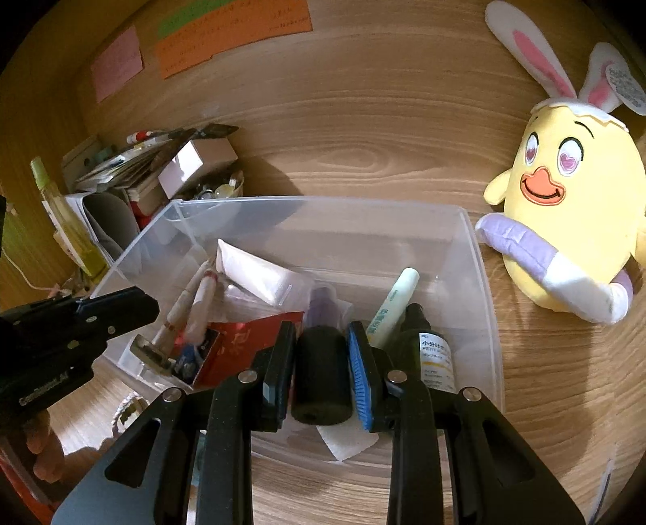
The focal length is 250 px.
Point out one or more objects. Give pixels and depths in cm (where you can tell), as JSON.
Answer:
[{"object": "pale green pen", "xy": [394, 307], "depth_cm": 16.6}, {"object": "red cap", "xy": [211, 274], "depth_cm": 21.7}, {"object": "purple cap", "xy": [322, 308], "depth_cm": 13.4}, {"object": "clear plastic bin", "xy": [323, 202]}, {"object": "plush chick", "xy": [573, 202]}, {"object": "dark bottle", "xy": [428, 347], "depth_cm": 11.6}]

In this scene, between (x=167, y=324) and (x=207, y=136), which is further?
(x=207, y=136)

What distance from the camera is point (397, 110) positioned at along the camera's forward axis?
0.201m

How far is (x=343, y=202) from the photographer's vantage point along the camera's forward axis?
168mm

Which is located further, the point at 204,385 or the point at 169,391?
the point at 204,385

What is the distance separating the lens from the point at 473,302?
0.111m

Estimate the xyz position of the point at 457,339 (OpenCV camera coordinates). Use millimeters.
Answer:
(82, 42, 126)

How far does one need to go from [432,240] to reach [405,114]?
13.5 cm

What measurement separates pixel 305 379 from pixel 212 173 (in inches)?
9.83

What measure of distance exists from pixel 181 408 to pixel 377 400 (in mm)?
62

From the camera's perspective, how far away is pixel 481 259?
114mm

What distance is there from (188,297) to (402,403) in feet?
0.676

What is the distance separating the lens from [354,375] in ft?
0.308

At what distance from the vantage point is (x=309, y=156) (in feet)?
0.867

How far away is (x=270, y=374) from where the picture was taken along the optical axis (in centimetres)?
8.1

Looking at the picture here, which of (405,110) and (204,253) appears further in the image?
(204,253)

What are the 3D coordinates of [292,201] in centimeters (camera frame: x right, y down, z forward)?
(-1.9, -4.9, 17.8)

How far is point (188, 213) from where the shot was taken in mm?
214
